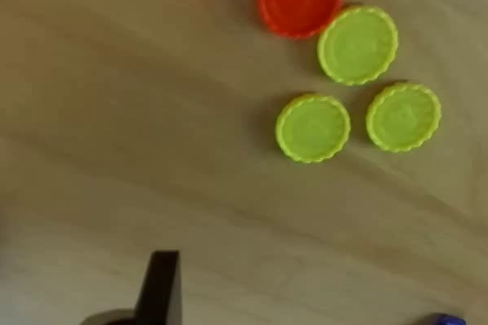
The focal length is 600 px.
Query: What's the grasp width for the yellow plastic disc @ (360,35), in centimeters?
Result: Close to 3.2 centimeters.
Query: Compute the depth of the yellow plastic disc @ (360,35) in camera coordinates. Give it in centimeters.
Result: 23.5 centimeters, roughly.
